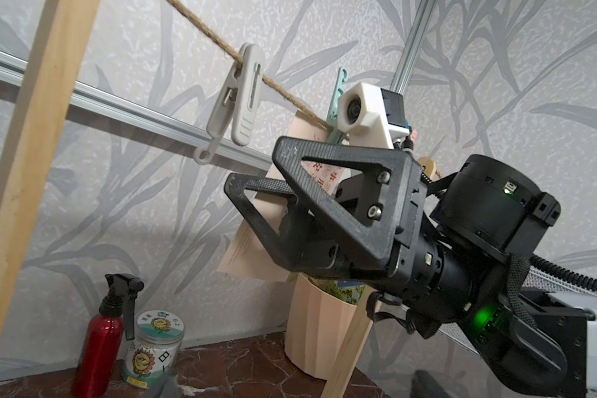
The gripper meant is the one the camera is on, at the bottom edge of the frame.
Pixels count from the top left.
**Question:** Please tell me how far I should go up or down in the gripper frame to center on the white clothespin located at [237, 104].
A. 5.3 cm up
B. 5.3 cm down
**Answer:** A

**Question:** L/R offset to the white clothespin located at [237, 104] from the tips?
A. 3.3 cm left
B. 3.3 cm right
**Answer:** A

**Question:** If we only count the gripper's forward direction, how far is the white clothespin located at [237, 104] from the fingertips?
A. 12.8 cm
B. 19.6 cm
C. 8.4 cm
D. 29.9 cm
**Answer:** A

